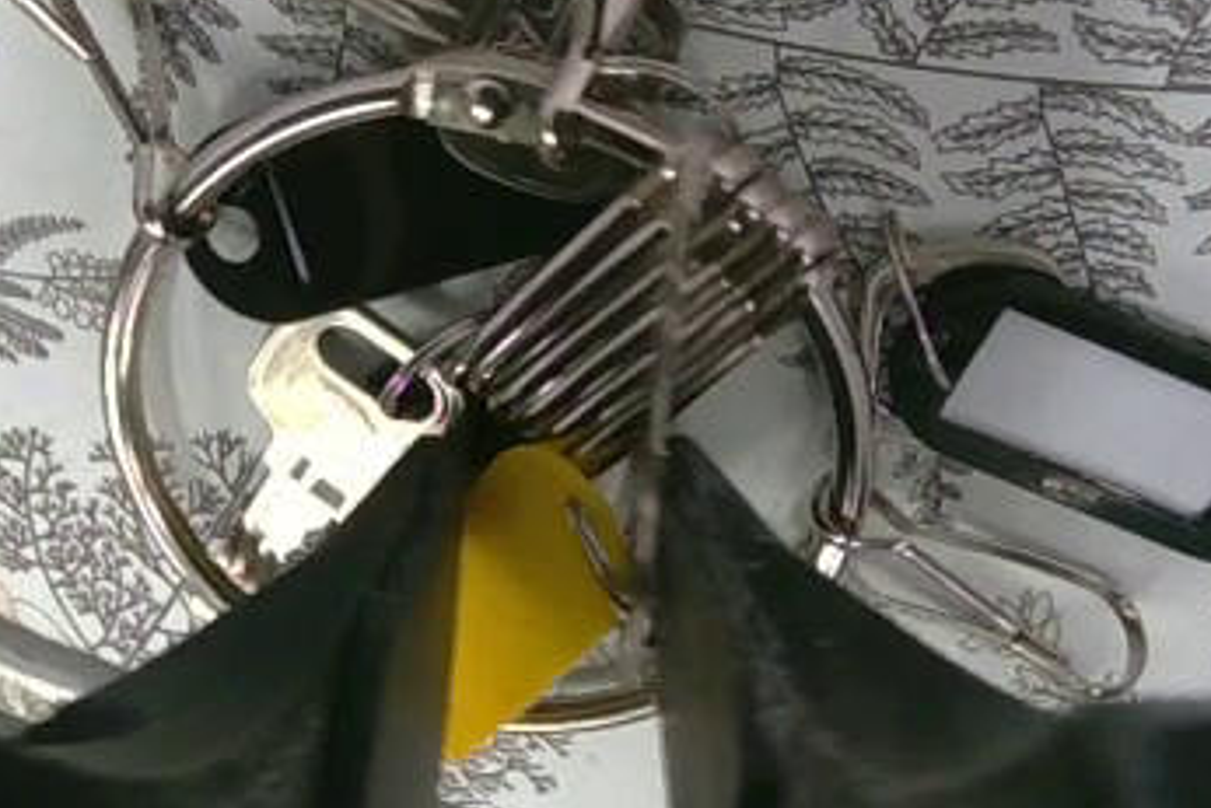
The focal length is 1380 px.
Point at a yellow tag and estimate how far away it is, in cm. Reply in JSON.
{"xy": [526, 617], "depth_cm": 13.4}
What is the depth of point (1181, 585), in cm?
14.7
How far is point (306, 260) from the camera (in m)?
0.143
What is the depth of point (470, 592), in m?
0.134
